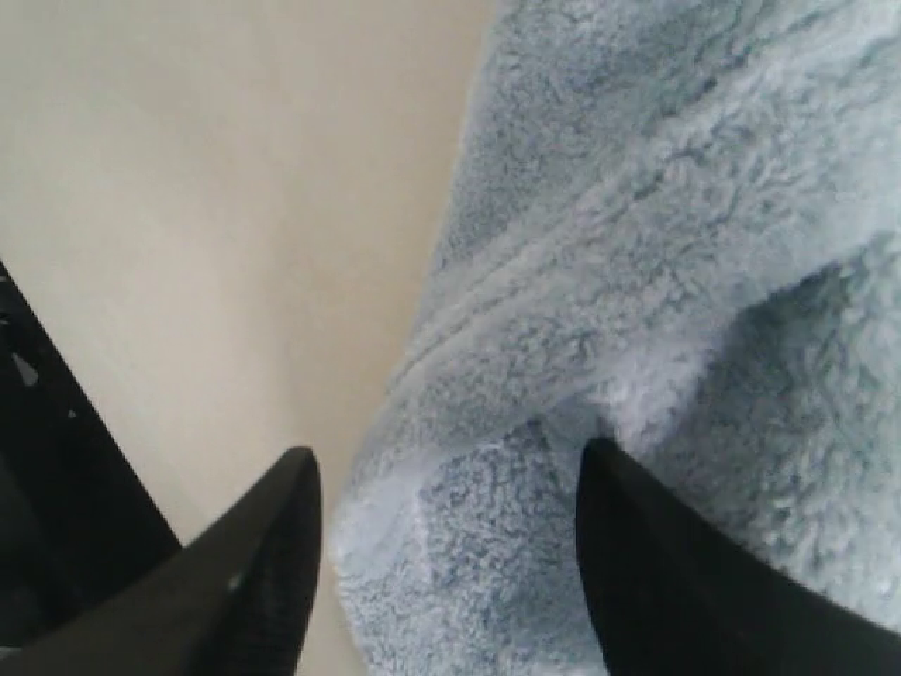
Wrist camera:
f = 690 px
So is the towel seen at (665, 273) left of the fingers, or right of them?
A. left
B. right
B
